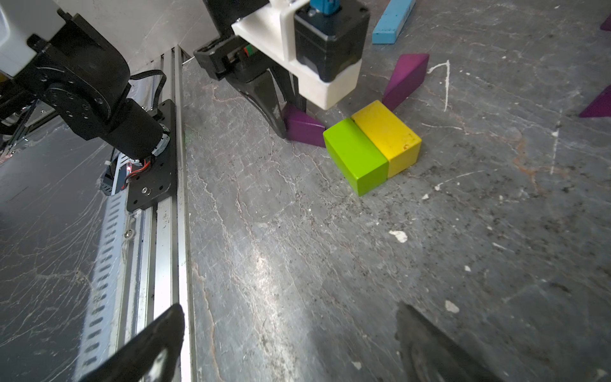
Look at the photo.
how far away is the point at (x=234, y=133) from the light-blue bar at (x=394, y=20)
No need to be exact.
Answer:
That's roughly 24 centimetres.
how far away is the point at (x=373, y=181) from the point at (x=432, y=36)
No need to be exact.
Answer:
That's roughly 20 centimetres.
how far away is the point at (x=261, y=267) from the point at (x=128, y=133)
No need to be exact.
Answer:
That's roughly 24 centimetres.
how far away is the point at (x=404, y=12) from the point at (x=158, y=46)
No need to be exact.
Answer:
That's roughly 52 centimetres.
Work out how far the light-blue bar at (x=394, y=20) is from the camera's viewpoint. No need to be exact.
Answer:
27 centimetres or so.
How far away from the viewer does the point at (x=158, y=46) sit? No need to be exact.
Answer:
Around 50 centimetres.
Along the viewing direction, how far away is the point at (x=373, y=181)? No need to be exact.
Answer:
It's roughly 18 centimetres from the lens.
